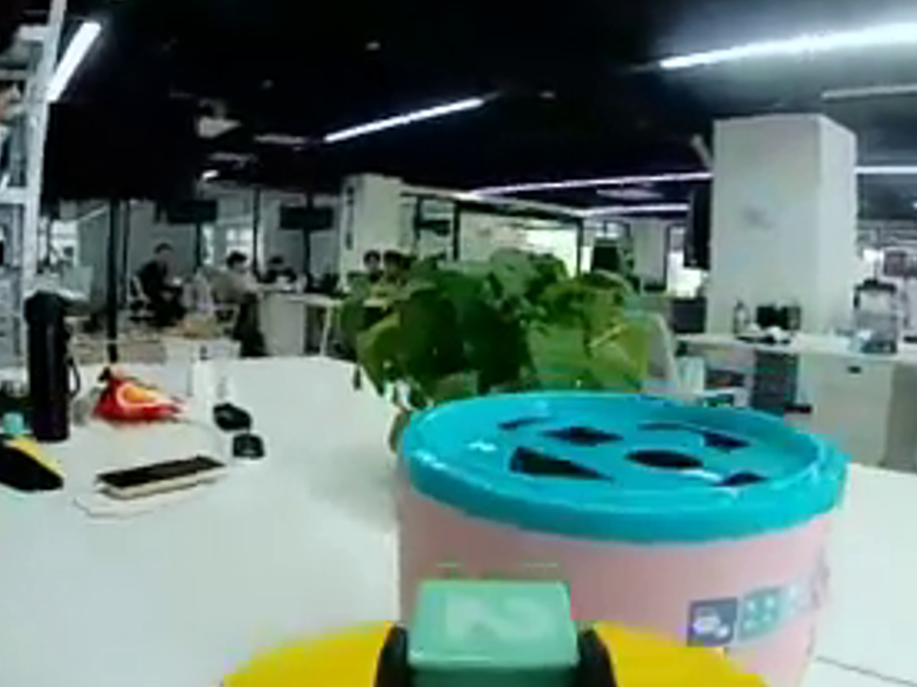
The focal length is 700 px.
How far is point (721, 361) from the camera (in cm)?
391.5
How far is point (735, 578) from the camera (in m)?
0.21
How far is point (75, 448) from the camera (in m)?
0.91
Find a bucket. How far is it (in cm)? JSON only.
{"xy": [681, 518], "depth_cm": 20.9}
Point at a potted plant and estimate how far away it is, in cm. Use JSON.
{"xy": [458, 331], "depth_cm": 72.7}
